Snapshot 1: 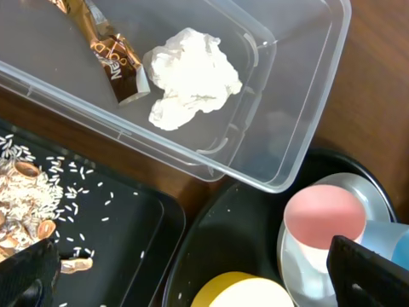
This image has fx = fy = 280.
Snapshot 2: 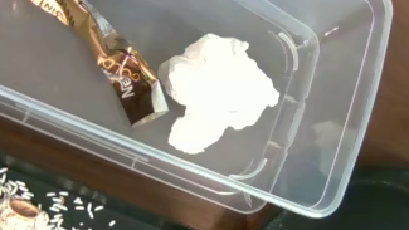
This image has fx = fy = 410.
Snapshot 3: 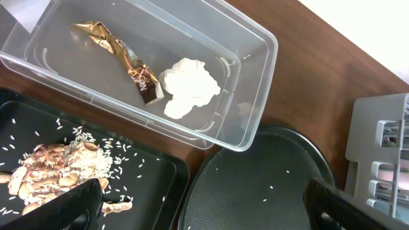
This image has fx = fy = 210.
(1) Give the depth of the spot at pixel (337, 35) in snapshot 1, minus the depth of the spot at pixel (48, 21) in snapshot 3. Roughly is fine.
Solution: -2 inches
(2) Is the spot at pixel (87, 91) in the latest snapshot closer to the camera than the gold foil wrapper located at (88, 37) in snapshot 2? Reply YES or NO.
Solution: YES
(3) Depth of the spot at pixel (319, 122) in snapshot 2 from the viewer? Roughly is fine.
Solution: ~13 inches
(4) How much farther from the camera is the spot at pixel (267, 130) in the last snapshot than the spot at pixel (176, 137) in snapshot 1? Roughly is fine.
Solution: 5 inches
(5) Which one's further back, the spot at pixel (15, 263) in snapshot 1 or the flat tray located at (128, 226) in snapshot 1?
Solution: the flat tray located at (128, 226) in snapshot 1
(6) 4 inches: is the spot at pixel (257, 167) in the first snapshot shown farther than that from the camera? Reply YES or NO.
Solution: YES
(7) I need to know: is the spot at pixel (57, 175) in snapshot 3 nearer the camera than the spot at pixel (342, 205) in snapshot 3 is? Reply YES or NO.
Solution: NO
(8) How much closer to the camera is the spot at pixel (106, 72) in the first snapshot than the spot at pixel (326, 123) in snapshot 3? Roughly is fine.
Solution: 9 inches
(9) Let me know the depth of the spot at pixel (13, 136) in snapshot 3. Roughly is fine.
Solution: ~10 inches
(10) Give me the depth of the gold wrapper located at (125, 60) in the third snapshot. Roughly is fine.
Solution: ~12 inches
